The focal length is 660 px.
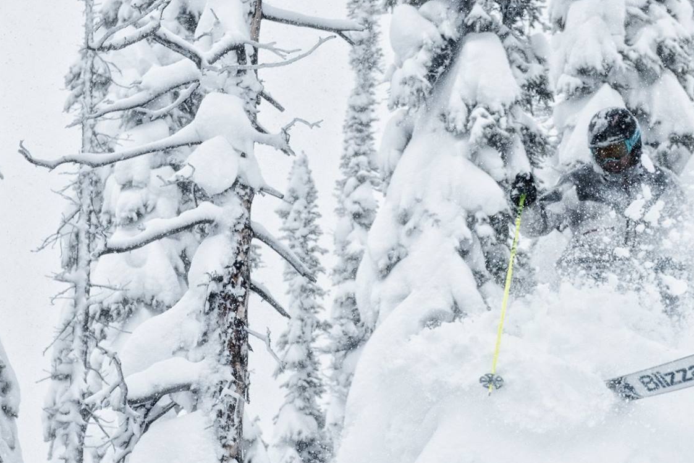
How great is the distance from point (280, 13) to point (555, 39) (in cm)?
940

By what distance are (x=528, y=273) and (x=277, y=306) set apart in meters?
5.79

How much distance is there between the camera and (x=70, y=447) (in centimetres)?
1205

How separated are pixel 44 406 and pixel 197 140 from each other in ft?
40.5

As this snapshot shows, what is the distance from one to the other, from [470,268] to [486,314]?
1.57 metres

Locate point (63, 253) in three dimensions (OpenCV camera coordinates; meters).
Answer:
(-5.39, 0.45, 13.99)

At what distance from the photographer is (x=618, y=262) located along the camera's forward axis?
9.74 meters

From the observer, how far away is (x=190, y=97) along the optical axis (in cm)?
1087

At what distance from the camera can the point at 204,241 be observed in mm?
7189

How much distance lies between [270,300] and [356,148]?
15714 millimetres

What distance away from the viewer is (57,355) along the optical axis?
1497cm

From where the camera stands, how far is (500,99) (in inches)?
442

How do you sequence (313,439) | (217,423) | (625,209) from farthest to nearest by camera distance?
1. (313,439)
2. (625,209)
3. (217,423)

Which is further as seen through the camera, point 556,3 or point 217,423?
point 556,3

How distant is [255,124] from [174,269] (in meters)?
5.81

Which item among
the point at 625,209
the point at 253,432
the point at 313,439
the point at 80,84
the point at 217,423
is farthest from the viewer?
the point at 313,439

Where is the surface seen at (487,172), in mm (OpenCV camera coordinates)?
(2510, -1053, 11500)

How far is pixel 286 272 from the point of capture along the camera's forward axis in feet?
82.6

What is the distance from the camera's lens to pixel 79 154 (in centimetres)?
668

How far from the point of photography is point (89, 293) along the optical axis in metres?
13.1

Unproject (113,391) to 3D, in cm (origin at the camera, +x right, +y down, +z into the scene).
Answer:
(-220, 156, 679)

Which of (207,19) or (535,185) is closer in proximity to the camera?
(207,19)
